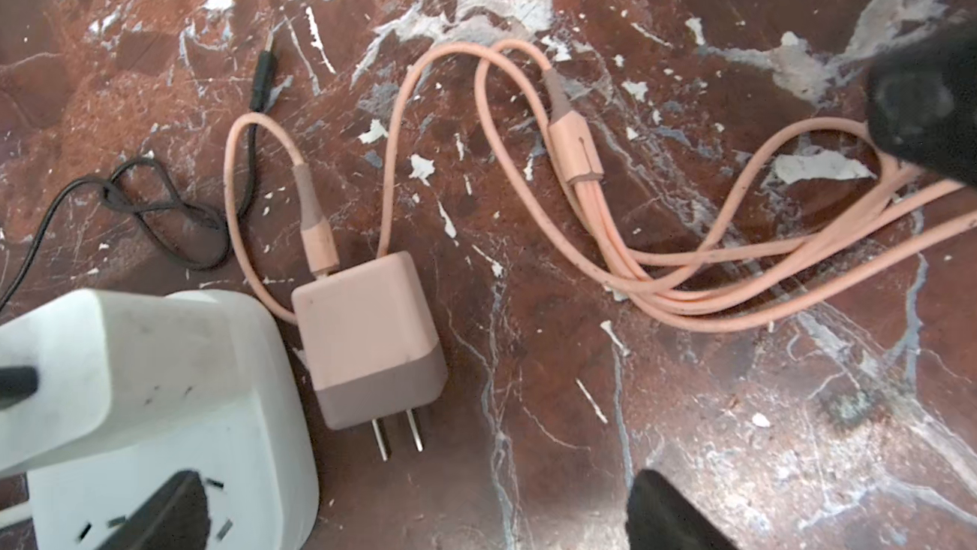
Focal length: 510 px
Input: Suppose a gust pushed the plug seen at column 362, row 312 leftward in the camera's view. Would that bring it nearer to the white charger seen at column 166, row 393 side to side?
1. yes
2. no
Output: 1
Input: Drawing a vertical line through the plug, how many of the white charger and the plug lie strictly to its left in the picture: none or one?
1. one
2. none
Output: 1
